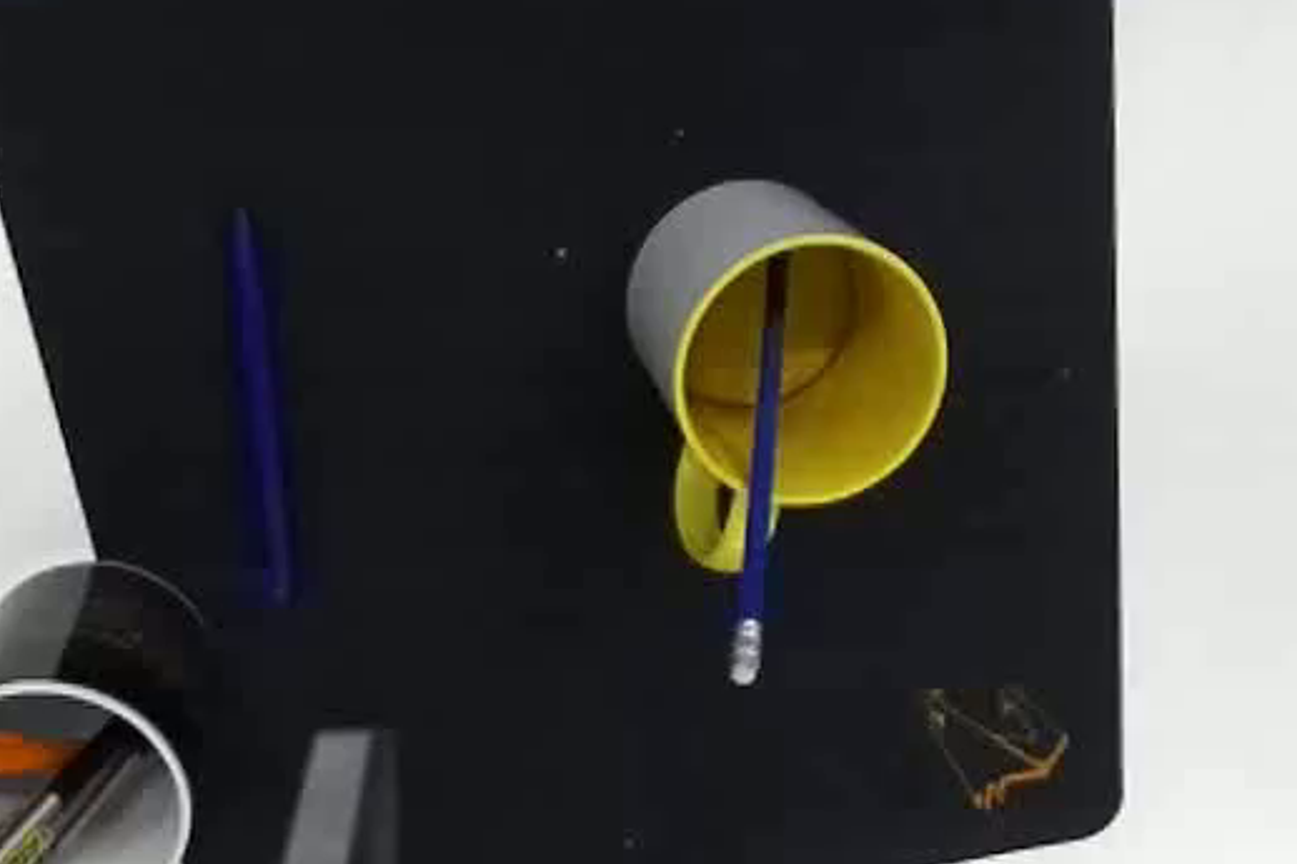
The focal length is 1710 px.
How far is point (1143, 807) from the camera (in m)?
0.687
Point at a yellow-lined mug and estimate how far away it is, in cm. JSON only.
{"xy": [860, 354], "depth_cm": 56.6}
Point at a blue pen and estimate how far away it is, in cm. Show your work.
Pixel: (249, 266)
Opposite edges: (243, 211), (276, 607)
Span in the image = sqrt((276 - 243)^2 + (607 - 211)^2) = 397 px
True span: about 13.9 cm
Depth = focal length * true span / span in the image = 1710 * 13.9 / 397 = 59.9 cm
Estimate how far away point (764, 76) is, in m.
0.562
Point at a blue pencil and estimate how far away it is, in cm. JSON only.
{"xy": [759, 479], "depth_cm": 51.0}
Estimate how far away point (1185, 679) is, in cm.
66.6
